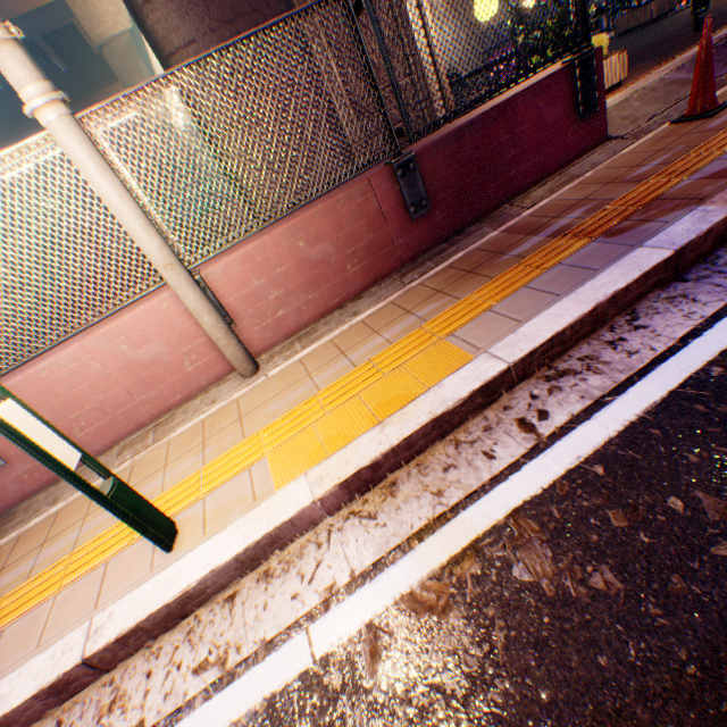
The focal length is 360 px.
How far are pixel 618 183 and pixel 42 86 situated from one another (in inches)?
182

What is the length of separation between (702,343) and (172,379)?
403 centimetres

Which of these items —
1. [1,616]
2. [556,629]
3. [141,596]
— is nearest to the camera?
[556,629]

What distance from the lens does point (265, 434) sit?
8.77ft

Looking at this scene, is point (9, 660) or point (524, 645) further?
point (9, 660)

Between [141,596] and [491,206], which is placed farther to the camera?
[491,206]

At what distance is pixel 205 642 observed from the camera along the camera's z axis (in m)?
1.84

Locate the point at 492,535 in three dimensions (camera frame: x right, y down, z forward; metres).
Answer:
(0.59, 0.79, 1.67)

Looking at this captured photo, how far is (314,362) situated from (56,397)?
229 cm

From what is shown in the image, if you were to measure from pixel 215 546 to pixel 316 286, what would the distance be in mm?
2498

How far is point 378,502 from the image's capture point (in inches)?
80.6

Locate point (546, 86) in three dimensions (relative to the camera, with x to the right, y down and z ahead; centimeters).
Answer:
(194, -293, 385)

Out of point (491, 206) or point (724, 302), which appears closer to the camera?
point (724, 302)

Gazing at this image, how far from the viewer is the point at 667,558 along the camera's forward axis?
135 centimetres

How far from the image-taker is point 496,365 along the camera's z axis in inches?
87.5

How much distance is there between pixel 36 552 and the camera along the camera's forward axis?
9.02 feet

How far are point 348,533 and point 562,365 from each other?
1633 mm

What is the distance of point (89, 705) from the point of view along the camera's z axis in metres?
1.83

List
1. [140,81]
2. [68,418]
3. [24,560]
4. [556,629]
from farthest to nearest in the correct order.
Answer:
1. [140,81]
2. [68,418]
3. [24,560]
4. [556,629]

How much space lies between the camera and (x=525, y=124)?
3914 millimetres

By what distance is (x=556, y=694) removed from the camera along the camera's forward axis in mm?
1196

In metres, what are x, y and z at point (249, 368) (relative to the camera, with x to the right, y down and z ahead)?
(-1.09, 0.05, 3.47)

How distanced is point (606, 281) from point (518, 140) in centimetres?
244
